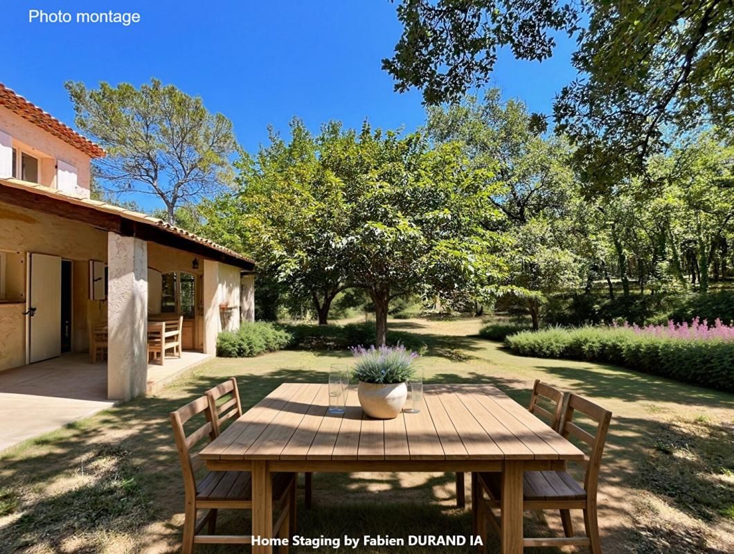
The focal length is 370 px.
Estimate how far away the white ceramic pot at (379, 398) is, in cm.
222.9
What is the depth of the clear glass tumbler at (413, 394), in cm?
245.7
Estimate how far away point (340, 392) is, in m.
2.441
